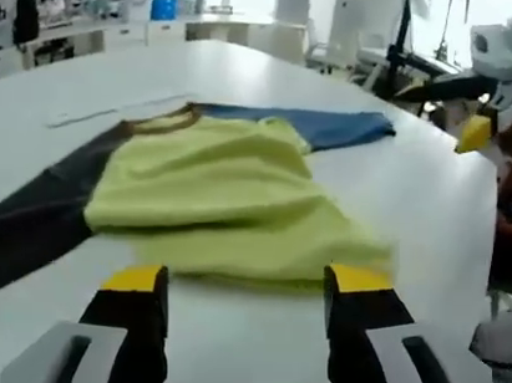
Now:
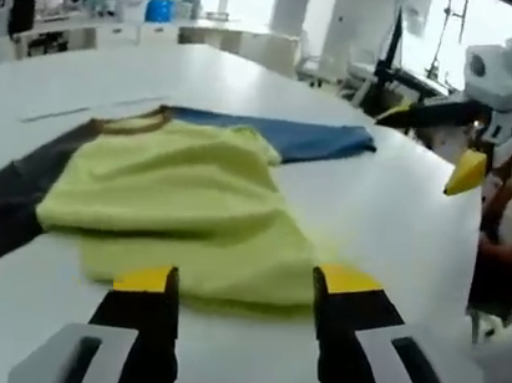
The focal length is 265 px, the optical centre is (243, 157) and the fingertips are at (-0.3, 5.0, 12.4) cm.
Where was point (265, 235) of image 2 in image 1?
[309, 219]
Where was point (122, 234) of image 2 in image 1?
[174, 228]
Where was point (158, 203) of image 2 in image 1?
[205, 196]
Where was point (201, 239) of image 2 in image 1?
[250, 227]
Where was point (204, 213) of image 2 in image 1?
[250, 202]
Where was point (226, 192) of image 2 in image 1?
[267, 181]
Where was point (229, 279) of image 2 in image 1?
[281, 260]
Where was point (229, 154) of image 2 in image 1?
[266, 146]
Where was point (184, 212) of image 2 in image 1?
[231, 202]
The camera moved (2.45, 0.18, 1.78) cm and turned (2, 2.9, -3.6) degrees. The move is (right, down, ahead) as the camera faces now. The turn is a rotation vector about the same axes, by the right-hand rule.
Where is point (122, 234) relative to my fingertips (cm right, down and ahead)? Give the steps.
Match in image 1: (174, 228)
Lens distortion: too large to triangulate
Depth by eye ~ 19.4 cm
Right of the camera ~ -9.9 cm
Down from the camera ~ 6.3 cm
From the fingertips = (right, down, depth) - fingertips = (-9.9, 6.3, 19.4) - (-0.3, 5.0, 12.4) = (-9.6, 1.3, 7.0) cm
Between the fingers? no
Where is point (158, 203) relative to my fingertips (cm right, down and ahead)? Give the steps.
Match in image 1: (205, 196)
Lens distortion: too large to triangulate
Depth by eye ~ 22.1 cm
Right of the camera ~ -7.4 cm
Down from the camera ~ 4.0 cm
From the fingertips = (right, down, depth) - fingertips = (-7.4, 4.0, 22.1) - (-0.3, 5.0, 12.4) = (-7.1, -1.0, 9.7) cm
Between the fingers? no
